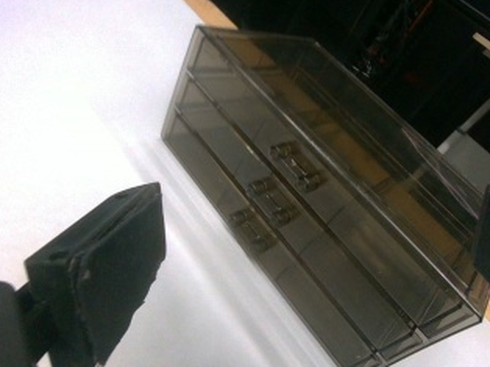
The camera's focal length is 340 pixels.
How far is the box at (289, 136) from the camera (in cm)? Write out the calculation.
Physical size ≈ 23.3 cm
Edges: (199, 26), (452, 332)
Size in pixels = √((452 - 199)² + (332 - 26)²) = 397 px
Distance = focal length · physical size / size in pixels = 340 · 23.3 / 397 = 20.0 cm
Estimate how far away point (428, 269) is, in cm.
16.6
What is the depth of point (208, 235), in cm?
24.2
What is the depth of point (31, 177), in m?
0.211
